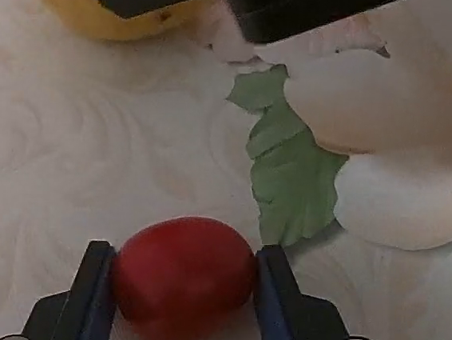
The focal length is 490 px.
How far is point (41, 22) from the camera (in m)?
0.173
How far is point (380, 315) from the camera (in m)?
0.119
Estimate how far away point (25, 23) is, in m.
0.173
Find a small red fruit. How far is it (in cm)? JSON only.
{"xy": [184, 289], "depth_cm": 10.3}
